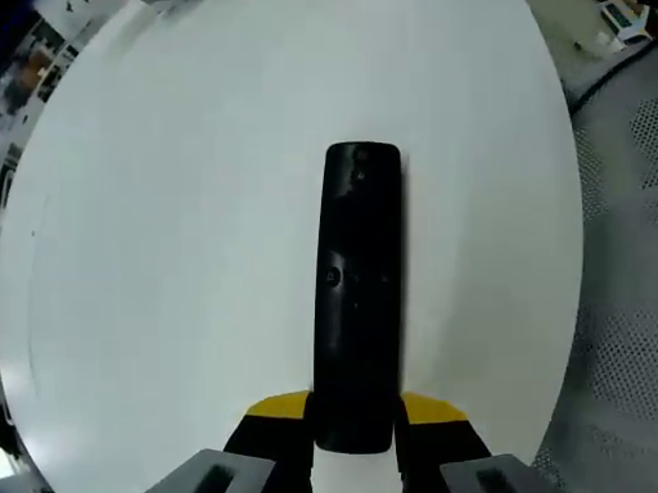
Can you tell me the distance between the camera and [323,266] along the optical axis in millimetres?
120

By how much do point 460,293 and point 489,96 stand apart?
133mm

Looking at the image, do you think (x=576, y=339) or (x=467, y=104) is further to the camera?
(x=467, y=104)

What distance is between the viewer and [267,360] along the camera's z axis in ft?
0.436

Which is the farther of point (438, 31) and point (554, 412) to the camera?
point (438, 31)

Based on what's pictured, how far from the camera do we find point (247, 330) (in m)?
0.138

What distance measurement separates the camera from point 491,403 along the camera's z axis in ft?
0.354

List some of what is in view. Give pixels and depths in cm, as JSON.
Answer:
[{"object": "white table", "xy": [166, 249], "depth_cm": 15.6}, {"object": "black remote", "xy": [359, 294], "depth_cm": 11.4}]

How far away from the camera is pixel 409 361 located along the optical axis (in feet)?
0.398

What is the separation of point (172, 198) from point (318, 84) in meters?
0.123

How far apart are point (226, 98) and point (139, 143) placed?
92 mm

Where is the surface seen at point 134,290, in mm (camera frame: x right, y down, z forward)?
(-141, 29, 156)

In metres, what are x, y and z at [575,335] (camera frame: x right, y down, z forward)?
(0.152, 0.055, 0.110)

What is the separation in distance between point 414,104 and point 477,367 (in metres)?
0.156

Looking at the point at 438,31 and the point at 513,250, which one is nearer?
the point at 513,250

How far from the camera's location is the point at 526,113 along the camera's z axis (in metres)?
0.132

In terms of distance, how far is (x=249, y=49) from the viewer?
18.0cm

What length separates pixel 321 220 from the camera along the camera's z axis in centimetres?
12.5
